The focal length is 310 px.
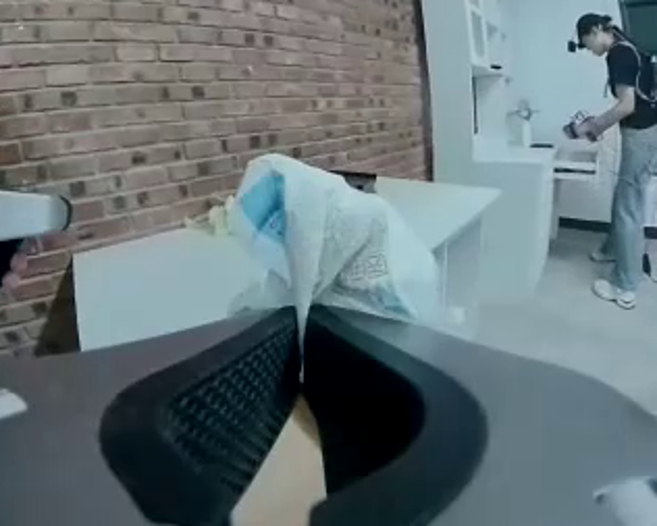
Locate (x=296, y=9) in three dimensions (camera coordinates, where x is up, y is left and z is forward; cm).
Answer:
(91.2, 11.1, 88.6)

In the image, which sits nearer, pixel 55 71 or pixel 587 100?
pixel 55 71

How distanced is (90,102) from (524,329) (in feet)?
6.358

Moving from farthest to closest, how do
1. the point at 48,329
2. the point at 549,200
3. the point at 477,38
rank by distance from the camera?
the point at 549,200 → the point at 477,38 → the point at 48,329

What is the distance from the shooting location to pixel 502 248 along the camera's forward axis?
1653mm

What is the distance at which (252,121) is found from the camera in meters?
0.936

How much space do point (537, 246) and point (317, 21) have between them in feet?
5.121

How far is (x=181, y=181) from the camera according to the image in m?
0.847

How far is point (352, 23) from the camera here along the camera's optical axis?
1084 mm

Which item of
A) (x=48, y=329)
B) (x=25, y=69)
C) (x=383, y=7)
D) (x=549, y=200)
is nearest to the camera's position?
(x=25, y=69)

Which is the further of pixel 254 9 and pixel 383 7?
pixel 383 7

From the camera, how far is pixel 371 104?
130.5cm

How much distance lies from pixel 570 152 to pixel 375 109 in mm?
1392

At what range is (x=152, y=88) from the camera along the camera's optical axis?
0.689m

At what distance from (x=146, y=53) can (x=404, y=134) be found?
129.8 cm

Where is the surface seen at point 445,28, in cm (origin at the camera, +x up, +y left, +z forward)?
(117.2, -65.3, 127.3)

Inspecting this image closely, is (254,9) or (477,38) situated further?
(477,38)

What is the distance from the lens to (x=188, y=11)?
0.656 meters

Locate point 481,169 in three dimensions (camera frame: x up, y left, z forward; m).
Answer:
(0.452, -0.819, 1.531)

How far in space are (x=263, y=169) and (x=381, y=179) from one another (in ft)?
4.184

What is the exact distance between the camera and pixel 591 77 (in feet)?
5.543

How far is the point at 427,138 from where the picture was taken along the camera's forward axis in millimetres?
1721

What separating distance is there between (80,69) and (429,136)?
5.727ft
